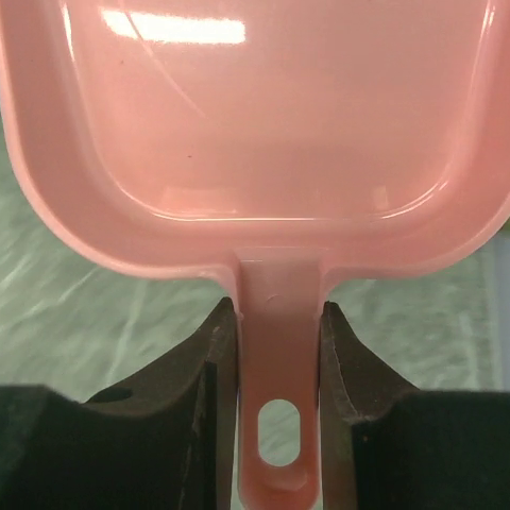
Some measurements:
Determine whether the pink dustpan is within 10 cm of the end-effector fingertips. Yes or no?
yes

